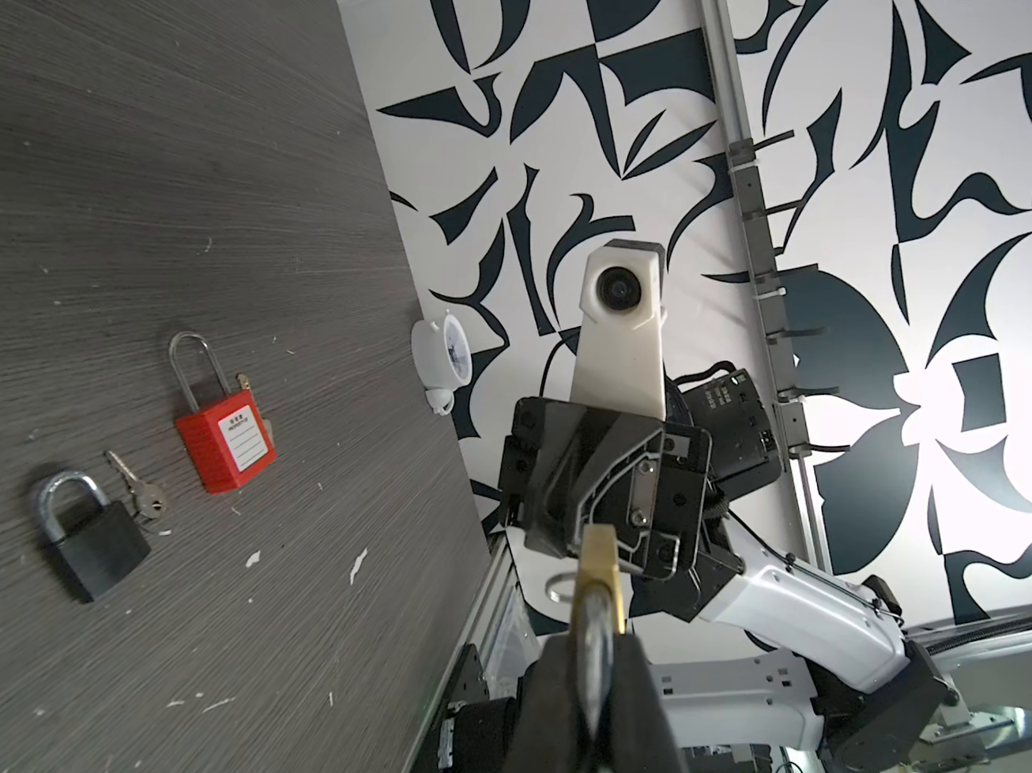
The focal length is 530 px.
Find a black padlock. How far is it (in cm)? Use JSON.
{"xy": [102, 551], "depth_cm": 23.1}
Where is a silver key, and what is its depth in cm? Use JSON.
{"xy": [149, 495], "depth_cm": 26.9}
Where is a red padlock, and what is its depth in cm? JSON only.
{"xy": [228, 442], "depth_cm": 30.2}
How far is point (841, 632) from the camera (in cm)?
38.7
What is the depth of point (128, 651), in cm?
24.5
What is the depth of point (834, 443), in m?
0.742
